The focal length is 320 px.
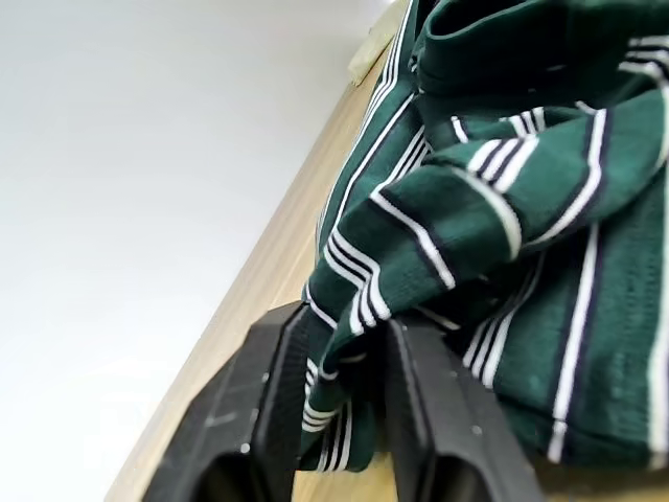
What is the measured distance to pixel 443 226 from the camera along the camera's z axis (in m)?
0.07

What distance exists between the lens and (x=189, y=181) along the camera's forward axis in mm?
599

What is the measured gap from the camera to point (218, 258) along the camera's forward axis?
0.63 metres

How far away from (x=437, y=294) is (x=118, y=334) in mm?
643

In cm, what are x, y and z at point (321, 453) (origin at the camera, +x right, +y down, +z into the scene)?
(-0.6, 6.0, 10.5)

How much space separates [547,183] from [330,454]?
100 millimetres

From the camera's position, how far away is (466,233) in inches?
2.76

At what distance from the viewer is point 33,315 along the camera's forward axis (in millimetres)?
500

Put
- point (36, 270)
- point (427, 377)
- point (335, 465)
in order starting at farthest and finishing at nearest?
point (36, 270) > point (335, 465) > point (427, 377)

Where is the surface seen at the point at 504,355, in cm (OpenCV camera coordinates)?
(3.9, 2.0, 7.5)

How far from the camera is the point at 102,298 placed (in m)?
0.54

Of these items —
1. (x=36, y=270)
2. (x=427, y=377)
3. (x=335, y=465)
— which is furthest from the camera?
(x=36, y=270)

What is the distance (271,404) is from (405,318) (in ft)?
0.12

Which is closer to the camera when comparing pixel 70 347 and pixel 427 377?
pixel 427 377

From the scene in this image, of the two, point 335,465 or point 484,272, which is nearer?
point 484,272

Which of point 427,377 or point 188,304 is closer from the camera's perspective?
point 427,377

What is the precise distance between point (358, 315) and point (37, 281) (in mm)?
641

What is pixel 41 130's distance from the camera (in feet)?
1.61

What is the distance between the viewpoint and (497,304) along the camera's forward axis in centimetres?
8.2

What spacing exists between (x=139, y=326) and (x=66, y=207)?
0.23 metres

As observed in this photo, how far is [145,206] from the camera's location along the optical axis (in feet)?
1.86

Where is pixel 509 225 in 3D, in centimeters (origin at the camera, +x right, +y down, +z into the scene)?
(3.6, -1.0, 6.7)
